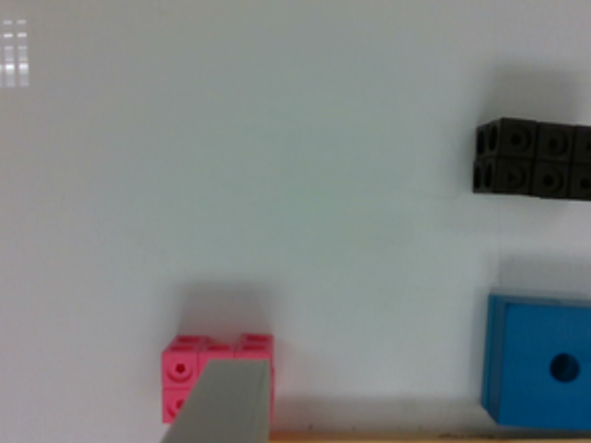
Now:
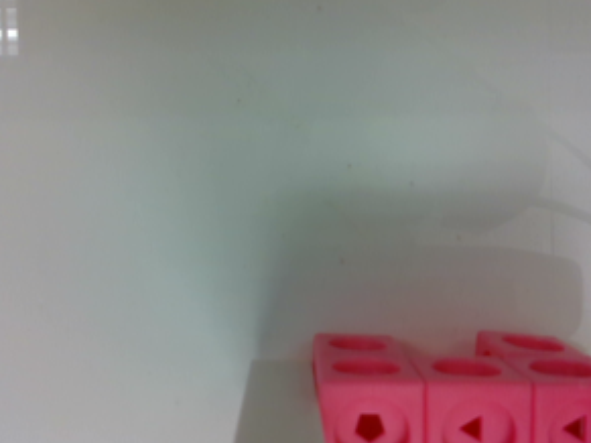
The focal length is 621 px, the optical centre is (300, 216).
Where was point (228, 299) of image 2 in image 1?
[140, 322]
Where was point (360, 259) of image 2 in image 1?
[194, 305]
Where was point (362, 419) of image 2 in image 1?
[178, 365]
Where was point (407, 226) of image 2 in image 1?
[212, 291]
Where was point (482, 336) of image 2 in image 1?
[242, 335]
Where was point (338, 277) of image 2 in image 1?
[185, 312]
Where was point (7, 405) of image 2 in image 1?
[52, 365]
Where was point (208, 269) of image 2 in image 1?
[132, 310]
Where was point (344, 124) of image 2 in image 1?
[186, 251]
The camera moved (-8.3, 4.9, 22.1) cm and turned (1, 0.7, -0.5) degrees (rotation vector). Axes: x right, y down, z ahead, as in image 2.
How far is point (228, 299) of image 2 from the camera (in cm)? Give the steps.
Same point in image 1: (140, 322)
Lens distortion: small
With the camera's turn undone = (140, 322) rotated by (-1, -0.7, 0.5) degrees = (130, 332)
Parallax in x = 130 - 228 = -98 px
Pixels from centre = 130 - 300 = -170 px
Depth = (focal length * move right - pixels from centre * move ahead) / parallax = (621 * (-8.3) - (-170) * 22.1) / (-98) = (-5154.3 - (-3757)) / (-98) = -1397.3 / (-98) = 14.3 cm
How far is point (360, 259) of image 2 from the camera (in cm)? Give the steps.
Same point in image 1: (194, 305)
Lens distortion: small
With the camera's turn undone = (194, 305) rotated by (-1, -0.7, 0.5) degrees = (185, 315)
Parallax in x = 185 - 360 = -175 px
Pixels from centre = 185 - 300 = -115 px
Depth = (focal length * move right - pixels from centre * move ahead) / parallax = (621 * (-8.3) - (-115) * 22.1) / (-175) = (-5154.3 - (-2541.5)) / (-175) = -2612.8 / (-175) = 14.9 cm
